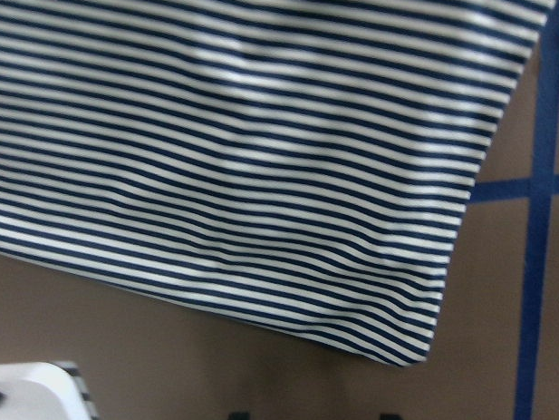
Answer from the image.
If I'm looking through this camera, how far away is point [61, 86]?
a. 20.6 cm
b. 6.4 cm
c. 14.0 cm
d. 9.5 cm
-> a. 20.6 cm
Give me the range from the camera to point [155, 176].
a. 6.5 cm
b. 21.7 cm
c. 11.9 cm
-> b. 21.7 cm
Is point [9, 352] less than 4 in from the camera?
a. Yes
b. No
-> b. No
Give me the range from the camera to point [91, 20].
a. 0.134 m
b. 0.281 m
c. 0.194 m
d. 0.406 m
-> c. 0.194 m
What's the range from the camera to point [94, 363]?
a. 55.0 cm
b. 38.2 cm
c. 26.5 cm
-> c. 26.5 cm
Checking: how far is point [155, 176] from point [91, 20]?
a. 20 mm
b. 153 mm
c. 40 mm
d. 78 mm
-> d. 78 mm
